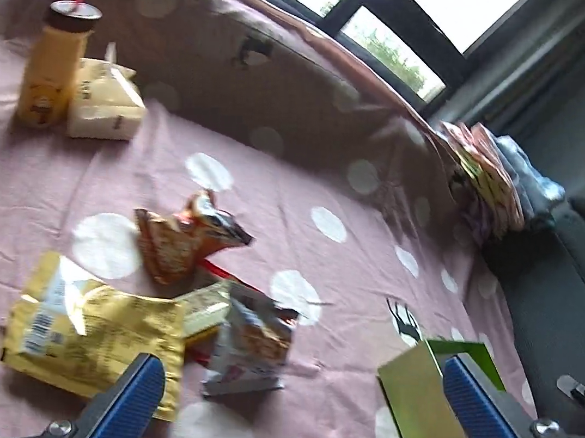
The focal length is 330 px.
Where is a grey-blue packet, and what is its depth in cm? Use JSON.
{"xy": [251, 347], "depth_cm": 23.3}
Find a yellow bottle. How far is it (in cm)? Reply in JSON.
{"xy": [52, 68], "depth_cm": 21.8}
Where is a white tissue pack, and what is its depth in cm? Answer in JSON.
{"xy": [105, 106], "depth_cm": 28.3}
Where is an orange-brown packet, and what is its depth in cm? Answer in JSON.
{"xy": [186, 244], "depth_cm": 26.4}
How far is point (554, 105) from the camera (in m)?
1.104
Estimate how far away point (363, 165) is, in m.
0.638
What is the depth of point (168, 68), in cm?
43.6
